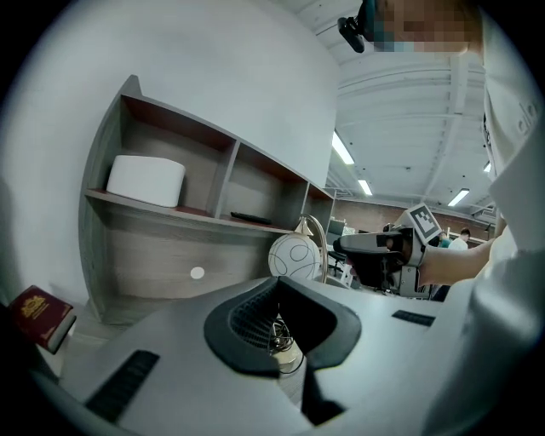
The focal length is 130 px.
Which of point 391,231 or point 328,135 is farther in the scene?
point 328,135

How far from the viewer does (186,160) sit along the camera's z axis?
1.083 ft

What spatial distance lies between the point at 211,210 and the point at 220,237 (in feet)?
0.48

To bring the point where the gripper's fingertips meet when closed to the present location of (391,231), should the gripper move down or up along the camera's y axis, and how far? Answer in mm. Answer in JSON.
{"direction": "up", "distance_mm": 25}

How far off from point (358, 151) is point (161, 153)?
3424mm

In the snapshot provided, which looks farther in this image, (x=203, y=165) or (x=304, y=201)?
(x=304, y=201)

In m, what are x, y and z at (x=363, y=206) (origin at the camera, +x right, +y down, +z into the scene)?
(3.423, -0.362, 4.394)

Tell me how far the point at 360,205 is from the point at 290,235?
5.32m

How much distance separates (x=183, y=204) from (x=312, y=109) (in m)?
0.87

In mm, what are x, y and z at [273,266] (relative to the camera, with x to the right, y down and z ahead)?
(-2, 122, 293)

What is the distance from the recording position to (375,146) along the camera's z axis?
2092mm

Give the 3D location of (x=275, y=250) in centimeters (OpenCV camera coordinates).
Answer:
(0.2, 8.4, 30.1)

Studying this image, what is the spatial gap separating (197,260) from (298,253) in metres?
0.35

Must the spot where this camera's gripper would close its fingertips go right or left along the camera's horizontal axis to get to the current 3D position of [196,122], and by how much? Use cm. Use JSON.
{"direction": "left", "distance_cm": 18.7}

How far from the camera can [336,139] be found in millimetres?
1775

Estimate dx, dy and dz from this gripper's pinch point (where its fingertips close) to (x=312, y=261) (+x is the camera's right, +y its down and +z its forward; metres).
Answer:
(0.077, 0.049, 0.167)

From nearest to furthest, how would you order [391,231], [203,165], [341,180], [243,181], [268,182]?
1. [391,231]
2. [203,165]
3. [243,181]
4. [268,182]
5. [341,180]

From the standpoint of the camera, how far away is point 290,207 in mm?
545

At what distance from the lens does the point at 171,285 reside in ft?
1.13

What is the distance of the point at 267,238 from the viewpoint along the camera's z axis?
1.915 feet

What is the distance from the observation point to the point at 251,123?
435 mm

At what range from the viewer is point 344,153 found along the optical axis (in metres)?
2.11

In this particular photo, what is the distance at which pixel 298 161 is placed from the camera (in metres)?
0.63

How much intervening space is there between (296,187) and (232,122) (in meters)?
0.36

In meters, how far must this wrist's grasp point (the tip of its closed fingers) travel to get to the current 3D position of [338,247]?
0.14

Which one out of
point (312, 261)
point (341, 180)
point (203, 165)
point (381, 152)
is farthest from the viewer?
point (341, 180)

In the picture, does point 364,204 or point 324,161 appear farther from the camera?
point 364,204
